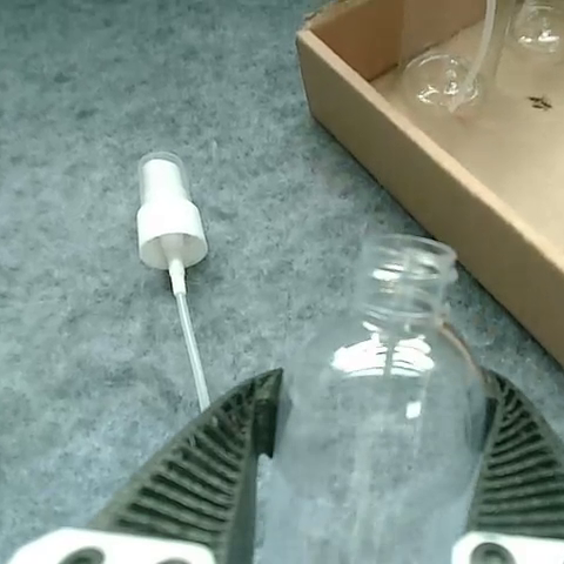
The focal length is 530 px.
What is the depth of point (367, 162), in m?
0.209
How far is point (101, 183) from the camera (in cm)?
21.7
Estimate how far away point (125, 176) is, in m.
0.218
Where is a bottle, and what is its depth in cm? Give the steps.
Location: (383, 405)
Edge pixels: (281, 392), (485, 419)
Apparent span = sqrt((485 - 281)^2 + (419 - 392)^2) = 206 px
Physical span ≈ 4.3 cm
Depth = focal length * physical span / apparent span = 530 * 4.3 / 206 = 11.1 cm
